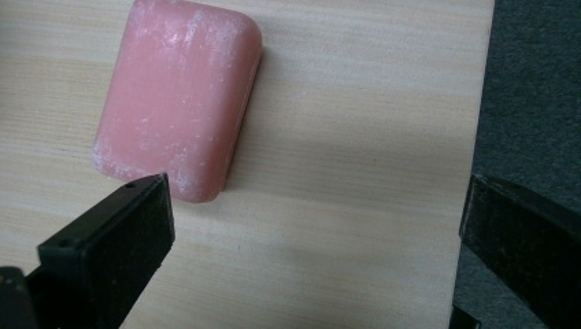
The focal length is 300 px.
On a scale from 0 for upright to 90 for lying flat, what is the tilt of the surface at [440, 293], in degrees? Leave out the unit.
90
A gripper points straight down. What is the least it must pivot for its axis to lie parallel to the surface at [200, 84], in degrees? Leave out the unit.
89
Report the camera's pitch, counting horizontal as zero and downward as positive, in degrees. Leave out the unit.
82
